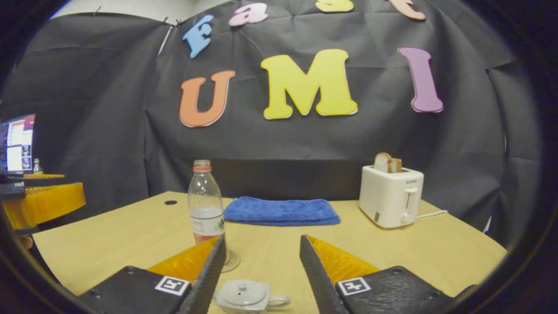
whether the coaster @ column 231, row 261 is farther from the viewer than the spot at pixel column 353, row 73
Nope.
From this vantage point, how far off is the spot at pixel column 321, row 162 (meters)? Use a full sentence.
In this image, the depth of the spot at pixel column 321, row 162 is roughly 0.636m.
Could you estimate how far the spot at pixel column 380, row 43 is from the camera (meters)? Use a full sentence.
The spot at pixel column 380, row 43 appears at a camera distance of 0.526m.
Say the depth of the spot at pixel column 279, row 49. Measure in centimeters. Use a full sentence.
Along the camera's viewing axis, the spot at pixel column 279, row 49 is 68.1cm out.
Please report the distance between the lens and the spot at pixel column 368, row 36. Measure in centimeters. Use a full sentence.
The camera is separated from the spot at pixel column 368, row 36 by 54.4cm.
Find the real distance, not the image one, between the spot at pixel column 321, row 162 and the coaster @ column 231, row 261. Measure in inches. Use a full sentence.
The segment joining the spot at pixel column 321, row 162 and the coaster @ column 231, row 261 has a length of 18.3in.
